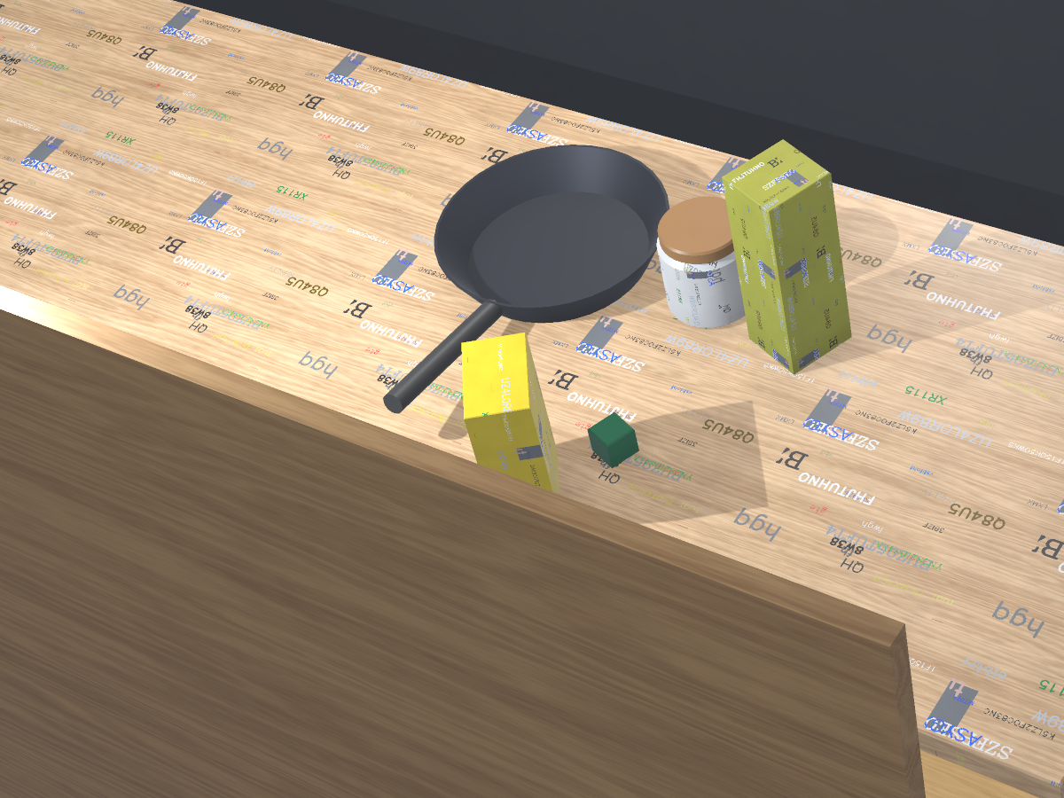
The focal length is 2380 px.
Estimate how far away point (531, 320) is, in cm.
235.0
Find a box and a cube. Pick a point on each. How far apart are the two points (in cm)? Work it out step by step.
Box: pixel (788, 255), depth ≈ 214.2 cm
Cube: pixel (613, 440), depth ≈ 218.3 cm
Gap in the image plane ≈ 22.8 cm
Depth gap = 218.3 − 214.2 = 4.1 cm
Straight-line distance = √(gap in the image plane² + depth gap²) = √(22.8² + 4.1²) = 23.2 cm
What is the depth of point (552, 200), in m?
2.47
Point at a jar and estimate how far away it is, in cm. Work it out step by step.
Location: (700, 263)
Edges: (687, 199), (708, 327)
Apparent size = √((708 − 687)² + (327 − 199)²) = 130 px
Actual size ≈ 12.4 cm
Distance = focal length × actual size ÷ apparent size = 2380 × 12.4 ÷ 130 = 227.0 cm
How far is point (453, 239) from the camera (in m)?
2.42
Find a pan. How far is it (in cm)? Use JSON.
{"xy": [542, 243], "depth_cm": 242.9}
